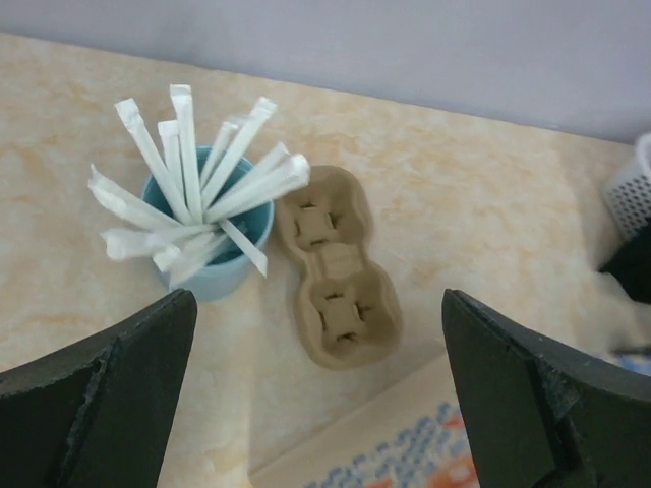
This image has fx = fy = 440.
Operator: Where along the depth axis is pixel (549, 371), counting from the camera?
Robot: approx. 0.081 m
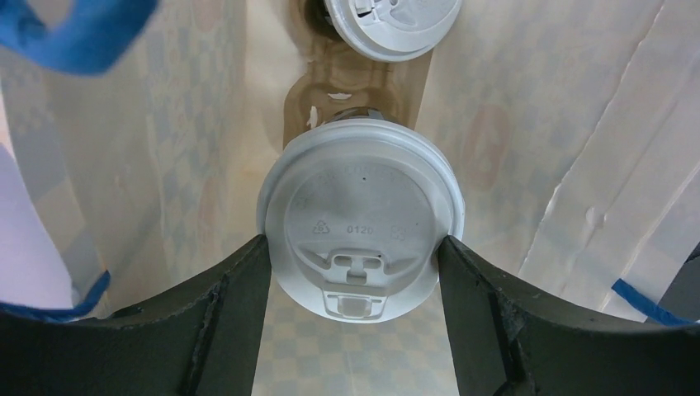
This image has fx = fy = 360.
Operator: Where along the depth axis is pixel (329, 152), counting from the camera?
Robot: approx. 0.129 m
